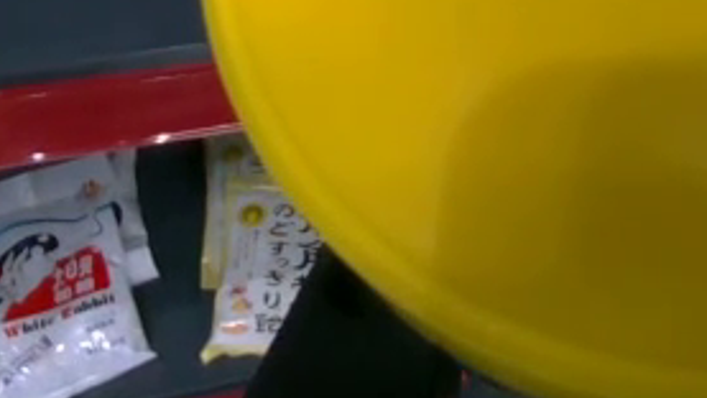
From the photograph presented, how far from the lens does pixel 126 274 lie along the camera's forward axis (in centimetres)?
81.4

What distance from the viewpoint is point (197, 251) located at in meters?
0.84

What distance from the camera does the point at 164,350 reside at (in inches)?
31.44

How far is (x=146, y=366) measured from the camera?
0.79 metres

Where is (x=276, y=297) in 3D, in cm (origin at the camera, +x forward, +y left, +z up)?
(78.2, 6.3, -8.5)

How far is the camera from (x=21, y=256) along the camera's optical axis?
32.21 inches

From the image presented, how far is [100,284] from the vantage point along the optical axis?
80.3 cm

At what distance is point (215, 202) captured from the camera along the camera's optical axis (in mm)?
840

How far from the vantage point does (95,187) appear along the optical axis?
2.772ft

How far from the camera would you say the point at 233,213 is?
2.718 feet
